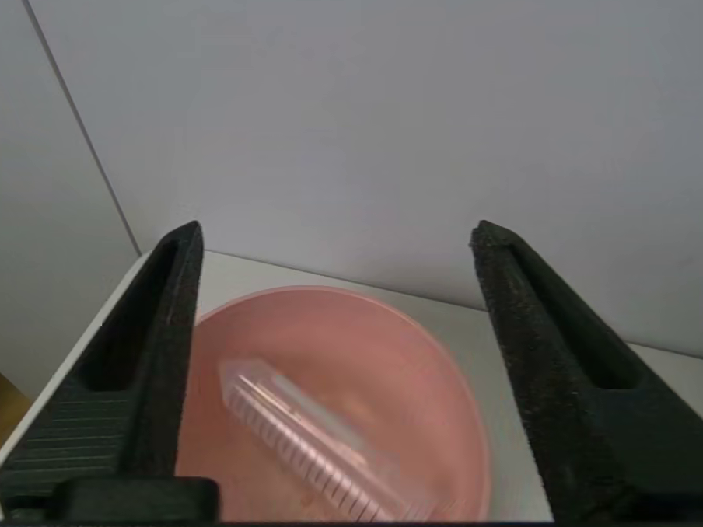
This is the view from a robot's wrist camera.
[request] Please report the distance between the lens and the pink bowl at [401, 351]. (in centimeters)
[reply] Somewhere near 25.2 centimeters.
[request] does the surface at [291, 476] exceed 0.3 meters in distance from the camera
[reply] Nope
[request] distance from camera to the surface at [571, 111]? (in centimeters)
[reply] Maybe 22.4 centimeters.
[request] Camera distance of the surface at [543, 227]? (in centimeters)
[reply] Looks like 27.8 centimeters.
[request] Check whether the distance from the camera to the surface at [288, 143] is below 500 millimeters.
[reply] Yep
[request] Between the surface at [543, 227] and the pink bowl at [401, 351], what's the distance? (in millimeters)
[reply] About 103 millimeters apart.
